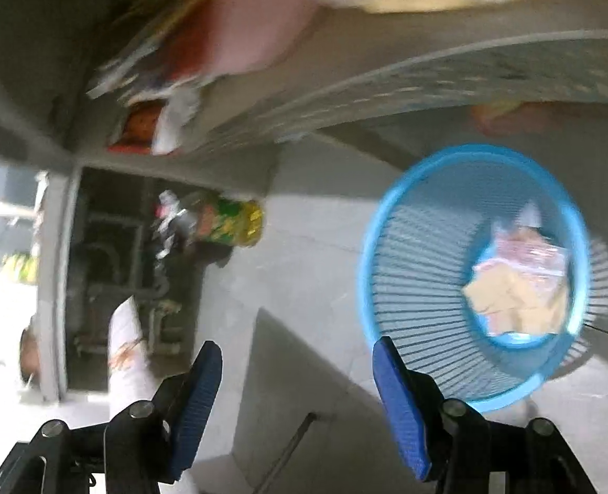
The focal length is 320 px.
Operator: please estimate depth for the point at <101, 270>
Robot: I'd say 130.0 cm.
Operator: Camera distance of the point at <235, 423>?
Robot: I'd estimate 109.1 cm.
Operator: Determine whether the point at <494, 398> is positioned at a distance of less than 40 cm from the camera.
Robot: Yes.
